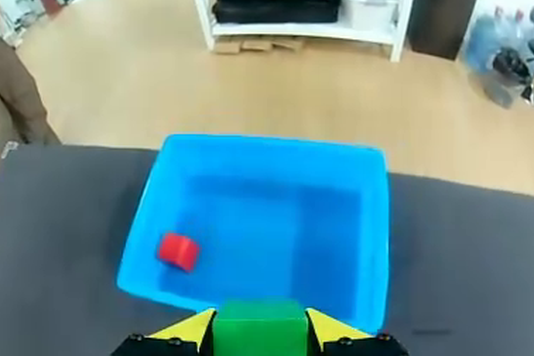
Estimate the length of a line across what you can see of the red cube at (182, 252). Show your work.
Actual span ≈ 4.1 cm
Opposite edges: (160, 243), (197, 258)
Apparent span = √((197 - 160)² + (258 - 243)²) = 40 px
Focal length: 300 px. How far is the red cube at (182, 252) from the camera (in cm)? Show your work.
Distance = focal length · actual span / apparent span = 300 · 4.1 / 40 = 30.8 cm
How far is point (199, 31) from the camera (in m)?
1.777
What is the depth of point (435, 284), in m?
0.279
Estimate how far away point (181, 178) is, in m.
0.335
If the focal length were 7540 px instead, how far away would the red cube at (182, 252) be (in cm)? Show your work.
Distance = focal length · actual span / apparent span = 7540 · 4.1 / 40 = 772.8 cm
